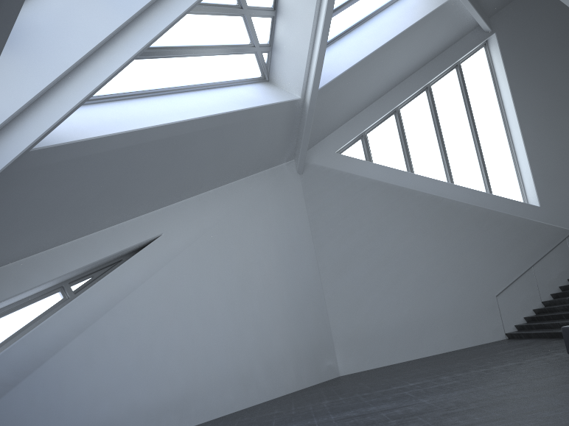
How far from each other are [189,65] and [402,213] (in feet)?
26.3

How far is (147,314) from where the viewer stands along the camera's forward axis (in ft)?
38.2

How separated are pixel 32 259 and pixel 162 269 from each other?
2.60 m

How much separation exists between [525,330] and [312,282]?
6291 millimetres

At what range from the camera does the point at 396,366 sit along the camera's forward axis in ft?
53.7

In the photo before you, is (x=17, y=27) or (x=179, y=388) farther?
(x=179, y=388)

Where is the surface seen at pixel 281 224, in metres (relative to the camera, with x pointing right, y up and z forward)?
(-0.08, -0.28, 16.50)

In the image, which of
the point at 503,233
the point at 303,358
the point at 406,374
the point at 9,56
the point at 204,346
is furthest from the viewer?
the point at 503,233

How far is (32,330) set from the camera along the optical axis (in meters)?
9.69

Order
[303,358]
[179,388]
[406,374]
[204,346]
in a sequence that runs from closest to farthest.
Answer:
[179,388], [204,346], [406,374], [303,358]

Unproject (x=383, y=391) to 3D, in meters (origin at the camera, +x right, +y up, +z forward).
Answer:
(1.72, -3.11, 11.19)

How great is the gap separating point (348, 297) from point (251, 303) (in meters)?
4.00

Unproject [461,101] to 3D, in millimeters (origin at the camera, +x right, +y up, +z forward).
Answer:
(5658, 3562, 20894)

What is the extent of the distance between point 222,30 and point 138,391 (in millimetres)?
7506

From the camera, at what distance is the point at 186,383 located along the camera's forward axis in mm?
11995

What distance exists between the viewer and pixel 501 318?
1874 cm

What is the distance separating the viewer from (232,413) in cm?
1285

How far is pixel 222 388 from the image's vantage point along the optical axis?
42.1 ft

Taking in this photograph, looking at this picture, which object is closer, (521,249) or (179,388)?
(179,388)

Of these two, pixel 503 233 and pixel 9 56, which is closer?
pixel 9 56

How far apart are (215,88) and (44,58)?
616 centimetres

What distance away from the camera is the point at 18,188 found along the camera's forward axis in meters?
9.34

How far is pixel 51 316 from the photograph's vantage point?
10048 mm
